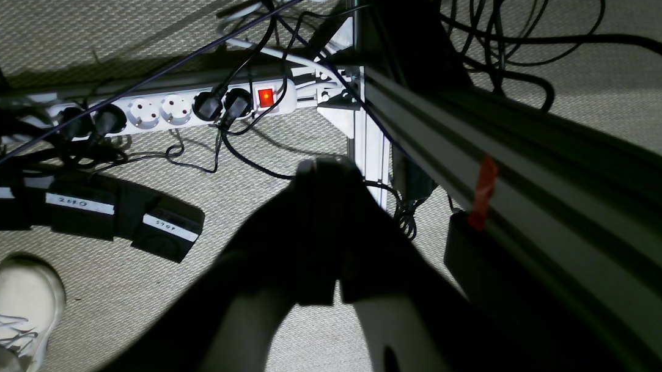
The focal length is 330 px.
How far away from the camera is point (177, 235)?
0.606 m

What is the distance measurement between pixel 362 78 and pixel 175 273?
555 millimetres

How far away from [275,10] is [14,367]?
31.24 inches

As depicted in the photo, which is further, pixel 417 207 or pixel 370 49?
pixel 417 207

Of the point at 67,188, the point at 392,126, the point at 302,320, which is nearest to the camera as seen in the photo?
the point at 392,126

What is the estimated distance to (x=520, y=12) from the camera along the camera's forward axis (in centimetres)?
58.6

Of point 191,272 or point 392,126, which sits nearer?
point 392,126

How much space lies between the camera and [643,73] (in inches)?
27.17

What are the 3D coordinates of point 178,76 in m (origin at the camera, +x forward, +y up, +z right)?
(0.439, 0.146, -0.203)

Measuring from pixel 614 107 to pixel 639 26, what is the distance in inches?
6.40

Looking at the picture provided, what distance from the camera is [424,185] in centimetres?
61.4

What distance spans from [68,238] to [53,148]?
9.48 inches

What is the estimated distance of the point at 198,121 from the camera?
0.453 meters

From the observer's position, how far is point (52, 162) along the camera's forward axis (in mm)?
520

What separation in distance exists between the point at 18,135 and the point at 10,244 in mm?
300

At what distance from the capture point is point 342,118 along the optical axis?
52.8 cm

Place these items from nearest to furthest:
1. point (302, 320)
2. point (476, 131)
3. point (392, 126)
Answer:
point (476, 131) → point (392, 126) → point (302, 320)

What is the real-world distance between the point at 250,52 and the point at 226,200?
0.282m

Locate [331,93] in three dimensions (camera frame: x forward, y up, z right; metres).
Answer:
(0.492, 0.137, 0.001)

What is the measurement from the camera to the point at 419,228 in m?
0.768

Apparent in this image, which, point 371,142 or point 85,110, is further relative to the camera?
point 371,142

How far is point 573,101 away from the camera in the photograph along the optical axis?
27.47 inches

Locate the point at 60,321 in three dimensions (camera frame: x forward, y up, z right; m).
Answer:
(0.702, -0.298, -0.595)
